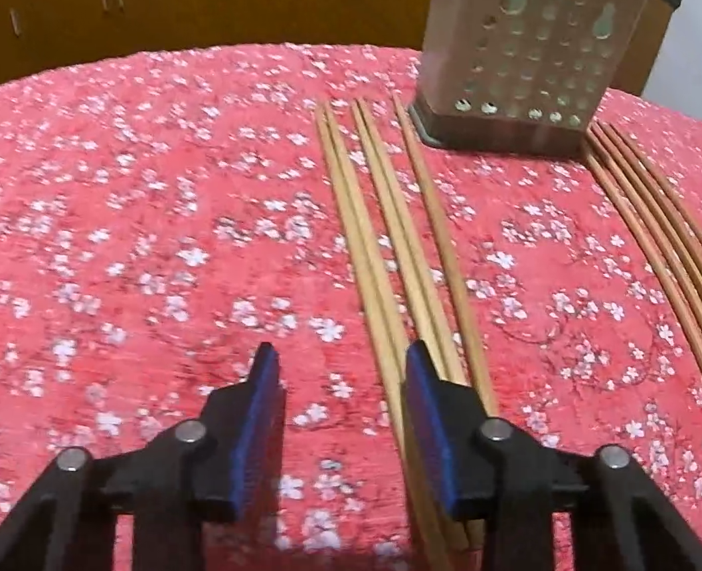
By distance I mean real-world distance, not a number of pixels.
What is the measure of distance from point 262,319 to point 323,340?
0.086 ft

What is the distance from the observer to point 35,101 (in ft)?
0.84

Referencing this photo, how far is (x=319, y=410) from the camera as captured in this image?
0.14 metres

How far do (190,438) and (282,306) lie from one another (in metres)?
0.10

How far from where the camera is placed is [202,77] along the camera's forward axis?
0.28 m

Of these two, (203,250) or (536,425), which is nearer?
(536,425)

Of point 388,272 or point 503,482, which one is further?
point 388,272

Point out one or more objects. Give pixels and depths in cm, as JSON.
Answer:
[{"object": "beige perforated utensil holder", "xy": [532, 40], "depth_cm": 18.8}, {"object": "pale chopsticks", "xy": [392, 233], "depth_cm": 19.1}]

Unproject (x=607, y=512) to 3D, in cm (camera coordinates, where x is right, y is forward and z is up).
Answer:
(4.6, 5.4, -4.2)

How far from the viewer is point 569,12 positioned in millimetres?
170

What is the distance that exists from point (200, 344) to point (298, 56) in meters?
0.28

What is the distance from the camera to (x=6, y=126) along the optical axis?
233 mm

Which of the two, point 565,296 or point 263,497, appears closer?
point 263,497

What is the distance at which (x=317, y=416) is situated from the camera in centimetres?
14.0

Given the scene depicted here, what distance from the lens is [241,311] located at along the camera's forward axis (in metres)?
0.16

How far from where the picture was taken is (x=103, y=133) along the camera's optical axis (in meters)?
0.23

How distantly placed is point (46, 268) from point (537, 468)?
0.695ft

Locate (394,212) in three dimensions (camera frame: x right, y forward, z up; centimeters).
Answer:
(2.2, 20.0, 3.6)
